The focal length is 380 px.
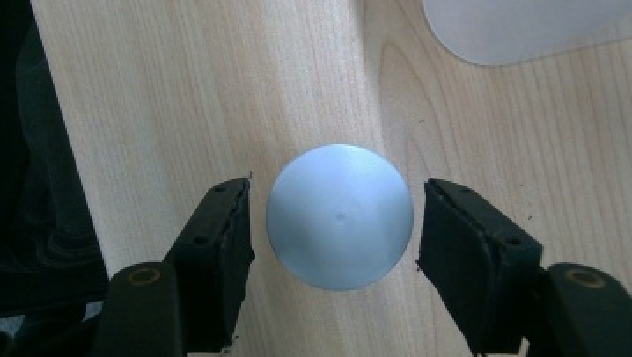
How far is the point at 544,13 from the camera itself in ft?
0.512

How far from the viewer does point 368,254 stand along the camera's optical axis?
0.303 feet

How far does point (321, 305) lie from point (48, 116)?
193 mm

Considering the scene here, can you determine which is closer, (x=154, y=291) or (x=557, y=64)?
(x=154, y=291)

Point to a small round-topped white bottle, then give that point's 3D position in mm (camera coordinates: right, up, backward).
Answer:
(338, 215), at (5, -9, -89)

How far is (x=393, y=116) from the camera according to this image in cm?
15.5

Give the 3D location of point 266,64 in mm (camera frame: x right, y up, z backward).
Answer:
(-20, 45, -150)

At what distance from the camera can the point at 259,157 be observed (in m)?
0.152

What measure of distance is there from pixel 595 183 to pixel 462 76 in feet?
0.238

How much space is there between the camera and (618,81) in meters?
0.160

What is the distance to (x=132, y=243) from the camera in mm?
151

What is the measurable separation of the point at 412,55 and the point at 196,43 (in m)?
0.086

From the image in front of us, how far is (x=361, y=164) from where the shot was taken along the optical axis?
0.295ft

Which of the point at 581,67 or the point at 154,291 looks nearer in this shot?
the point at 154,291

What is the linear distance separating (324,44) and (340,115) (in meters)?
0.028

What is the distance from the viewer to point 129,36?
0.147m

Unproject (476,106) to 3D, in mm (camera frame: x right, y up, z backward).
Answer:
(65, 29, -157)
